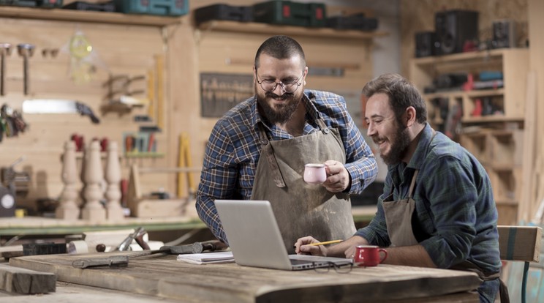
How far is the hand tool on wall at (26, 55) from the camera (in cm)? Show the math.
Opposite edges: (26, 43), (26, 95)
Physical size ≈ 38.8 cm
Size in the image = 95 − 43 = 52 px
Focal length ≈ 870 px
Distance = focal length × physical size ÷ size in the image = 870 × 38.8 ÷ 52 = 649.2 cm
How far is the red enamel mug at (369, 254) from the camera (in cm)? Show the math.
Opposite edges: (353, 256), (386, 256)
Physical size ≈ 10.1 cm
Size in the image = 386 − 353 = 33 px
Distance = focal length × physical size ÷ size in the image = 870 × 10.1 ÷ 33 = 266.3 cm
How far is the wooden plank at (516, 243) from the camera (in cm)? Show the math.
Opposite edges: (498, 243), (541, 243)
Physical size ≈ 15.4 cm
Size in the image = 541 − 498 = 43 px
Distance = focal length × physical size ÷ size in the image = 870 × 15.4 ÷ 43 = 311.6 cm
